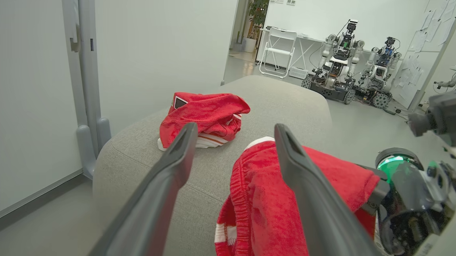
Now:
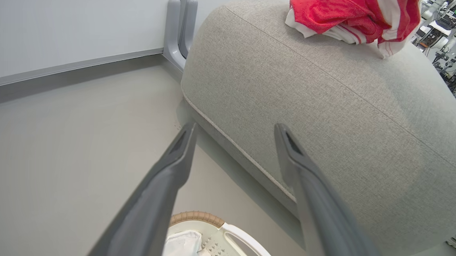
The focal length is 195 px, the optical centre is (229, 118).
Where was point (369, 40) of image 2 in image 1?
[228, 139]
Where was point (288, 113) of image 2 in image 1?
[174, 229]
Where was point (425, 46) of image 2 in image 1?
[335, 76]
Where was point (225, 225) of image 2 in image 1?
out of view
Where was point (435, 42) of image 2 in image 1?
[340, 71]
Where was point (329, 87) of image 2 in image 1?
[196, 200]
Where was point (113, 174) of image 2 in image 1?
out of view
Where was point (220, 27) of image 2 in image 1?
[107, 164]
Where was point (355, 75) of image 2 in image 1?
[216, 182]
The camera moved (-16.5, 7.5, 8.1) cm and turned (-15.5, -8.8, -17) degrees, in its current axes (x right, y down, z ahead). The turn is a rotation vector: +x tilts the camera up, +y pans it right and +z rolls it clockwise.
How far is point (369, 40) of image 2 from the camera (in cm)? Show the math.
Same point in image 1: (228, 139)
Lens distortion: small
Without the rotation = (228, 139) rotated by (15.5, 8.8, 17) degrees = (260, 90)
Shift in x = 260 − 369 = -109 px
Pixels from centre = 260 − 229 = 31 px
Depth = (focal length × move right − pixels from centre × move ahead) / shift = (195 × (-16.5) − 31 × 8.1) / (-109) = (-3217.5 − 251.1) / (-109) = -3468.6 / (-109) = 31.8 cm
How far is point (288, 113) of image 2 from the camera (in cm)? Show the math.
Same point in image 1: (174, 229)
Lens distortion: small
Without the rotation = (174, 229) rotated by (15.5, 8.8, 17) degrees = (190, 152)
Shift in x = 190 − 288 = -98 px
Pixels from centre = 190 − 229 = -39 px
Depth = (focal length × move right − pixels from centre × move ahead) / shift = (195 × (-16.5) − (-39) × 8.1) / (-98) = (-3217.5 − (-315.9)) / (-98) = -2901.6 / (-98) = 29.6 cm
